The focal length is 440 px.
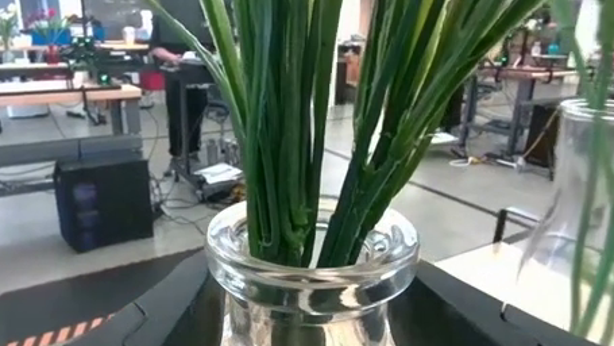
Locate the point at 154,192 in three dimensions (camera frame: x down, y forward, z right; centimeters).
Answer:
(13.0, 283.3, -102.0)

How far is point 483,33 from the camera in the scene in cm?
7.3

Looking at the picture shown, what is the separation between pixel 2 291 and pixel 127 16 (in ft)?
9.370

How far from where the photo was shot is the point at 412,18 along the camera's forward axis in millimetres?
72

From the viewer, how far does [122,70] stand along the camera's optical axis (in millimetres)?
2724

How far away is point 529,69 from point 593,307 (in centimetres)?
428.4

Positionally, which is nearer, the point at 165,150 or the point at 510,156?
the point at 165,150

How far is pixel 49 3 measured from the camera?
400.2cm

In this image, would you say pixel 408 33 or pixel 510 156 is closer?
pixel 408 33

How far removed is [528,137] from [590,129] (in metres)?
4.258

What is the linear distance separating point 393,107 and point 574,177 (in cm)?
18.6

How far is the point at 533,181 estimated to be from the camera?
3742 mm

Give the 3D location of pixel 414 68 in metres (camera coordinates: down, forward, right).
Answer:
(-0.017, 0.076, 0.018)

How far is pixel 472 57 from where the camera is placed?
0.246 ft

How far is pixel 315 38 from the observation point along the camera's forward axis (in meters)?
0.073

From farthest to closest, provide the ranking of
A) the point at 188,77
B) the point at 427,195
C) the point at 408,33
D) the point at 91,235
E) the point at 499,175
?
the point at 499,175
the point at 427,195
the point at 188,77
the point at 91,235
the point at 408,33

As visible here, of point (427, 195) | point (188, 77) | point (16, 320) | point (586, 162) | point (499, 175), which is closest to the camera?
point (586, 162)

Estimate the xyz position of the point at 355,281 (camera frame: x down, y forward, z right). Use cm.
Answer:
(2.0, 8.0, 0.9)

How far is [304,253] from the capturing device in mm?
89

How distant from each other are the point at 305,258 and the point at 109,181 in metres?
2.407

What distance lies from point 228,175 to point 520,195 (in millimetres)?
2188

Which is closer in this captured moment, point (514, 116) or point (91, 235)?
point (91, 235)

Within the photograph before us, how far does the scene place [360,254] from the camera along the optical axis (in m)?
0.093
